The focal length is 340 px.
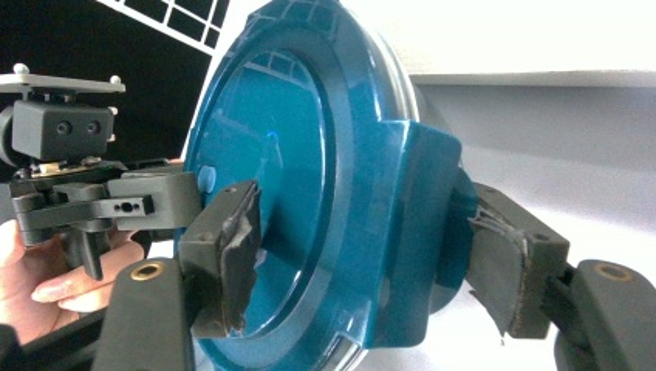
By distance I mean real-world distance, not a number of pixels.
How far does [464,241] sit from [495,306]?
0.052 ft

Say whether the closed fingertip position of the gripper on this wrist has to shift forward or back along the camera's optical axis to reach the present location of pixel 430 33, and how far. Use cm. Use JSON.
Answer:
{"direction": "forward", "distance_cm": 3.2}

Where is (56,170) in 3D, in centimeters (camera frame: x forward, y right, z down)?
(19.2, -15.6, -0.8)

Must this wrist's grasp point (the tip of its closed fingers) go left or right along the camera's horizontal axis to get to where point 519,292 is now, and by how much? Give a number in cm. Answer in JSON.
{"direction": "right", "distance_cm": 2.9}

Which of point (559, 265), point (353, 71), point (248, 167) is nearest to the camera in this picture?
point (559, 265)

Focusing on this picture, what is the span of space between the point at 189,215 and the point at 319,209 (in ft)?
0.271

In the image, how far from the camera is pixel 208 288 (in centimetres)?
6.5

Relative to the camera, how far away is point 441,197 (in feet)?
0.248

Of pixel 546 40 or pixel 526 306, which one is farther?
pixel 546 40

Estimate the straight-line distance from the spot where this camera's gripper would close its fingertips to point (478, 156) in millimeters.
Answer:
58

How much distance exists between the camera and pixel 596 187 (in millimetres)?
103

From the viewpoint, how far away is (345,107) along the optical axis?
8.6 centimetres

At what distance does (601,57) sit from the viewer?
0.096 meters

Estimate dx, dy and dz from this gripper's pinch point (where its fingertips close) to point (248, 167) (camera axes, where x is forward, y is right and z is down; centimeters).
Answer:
(1.3, -3.8, -1.3)

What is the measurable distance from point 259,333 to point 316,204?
47 millimetres

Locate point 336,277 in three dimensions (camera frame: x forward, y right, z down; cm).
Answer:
(8.1, 0.2, 2.2)

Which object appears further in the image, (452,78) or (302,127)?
(452,78)

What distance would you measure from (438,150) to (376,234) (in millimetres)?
22

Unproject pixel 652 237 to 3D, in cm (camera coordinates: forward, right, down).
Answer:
(9.2, 9.0, 1.4)

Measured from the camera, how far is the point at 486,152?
0.131 metres

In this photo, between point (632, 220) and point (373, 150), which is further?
point (632, 220)

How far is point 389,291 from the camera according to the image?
7.1cm

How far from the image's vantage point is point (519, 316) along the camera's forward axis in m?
0.066

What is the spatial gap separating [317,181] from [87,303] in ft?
0.634

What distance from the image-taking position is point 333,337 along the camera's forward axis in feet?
0.257

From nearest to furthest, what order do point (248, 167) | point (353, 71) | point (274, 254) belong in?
point (353, 71), point (274, 254), point (248, 167)
